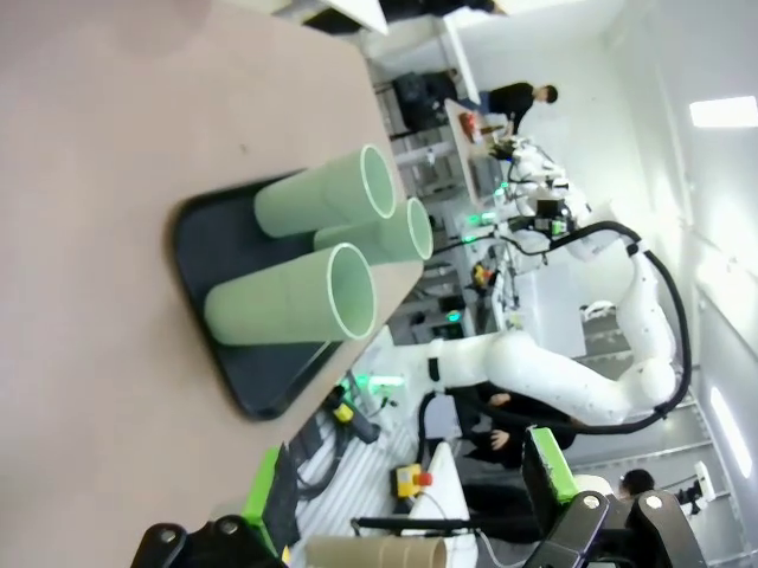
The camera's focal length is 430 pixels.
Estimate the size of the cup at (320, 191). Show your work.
True size ≈ 17.2 cm
Edges: (254, 204), (391, 179)
Apparent size = √((391 - 254)² + (204 - 179)²) = 139 px
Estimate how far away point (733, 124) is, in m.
1.969
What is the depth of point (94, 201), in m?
0.313
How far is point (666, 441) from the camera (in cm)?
308.6
